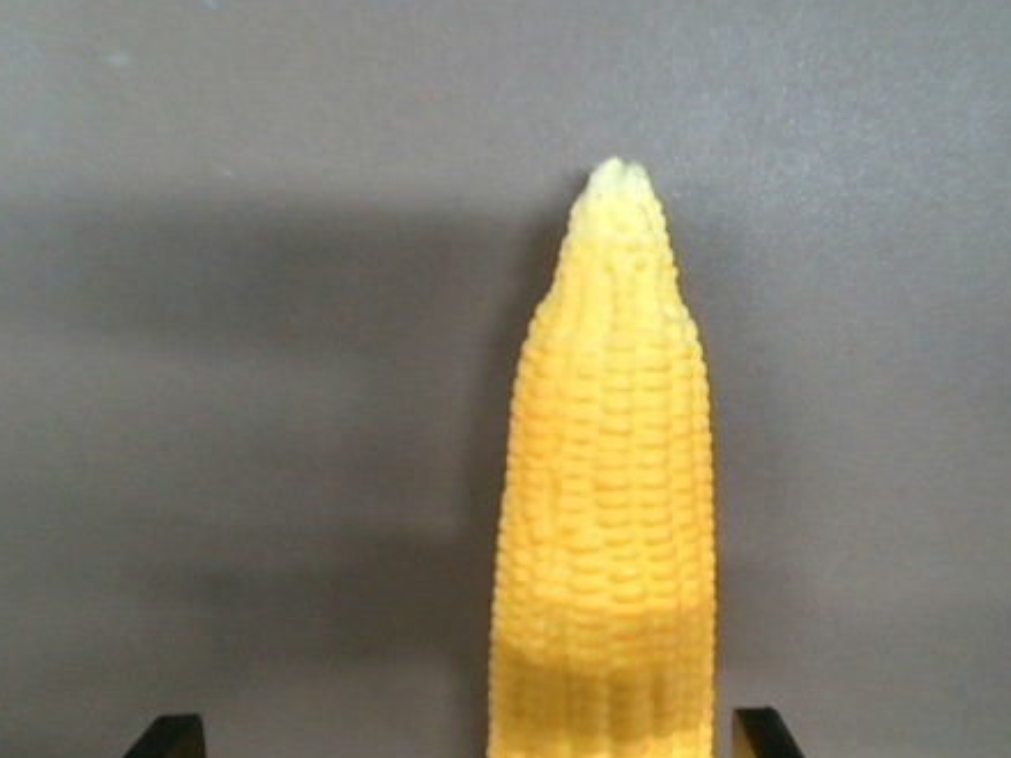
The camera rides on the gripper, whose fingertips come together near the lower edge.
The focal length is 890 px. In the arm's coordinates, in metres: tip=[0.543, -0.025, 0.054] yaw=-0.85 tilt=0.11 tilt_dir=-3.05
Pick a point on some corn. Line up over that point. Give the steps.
Corn: at (604, 604)
Spot straight below the gripper: (483, 671)
Gap right in the picture ≈ 0.024 m
Gap up in the picture ≈ 0.019 m
Picture right, in the arm's axes = (cos(yaw), sin(yaw)) = (cos(-0.85), sin(-0.85)) = (0.660, -0.751)
Picture up, in the arm's axes = (-sin(yaw), cos(yaw)) = (0.751, 0.660)
Move = gap right * picture right + gap up * picture up = 0.024 * (0.660, -0.751) + 0.019 * (0.751, 0.660) = (0.030, -0.005) m
New position = tip + move = (0.543, -0.025) + (0.030, -0.005) = (0.573, -0.030) m
Length of the move = sqrt(0.030^2 + (-0.005)^2) = 0.030 m
Lined up before moving (within 0.02 m)? 0.030 >= 0.02, so no
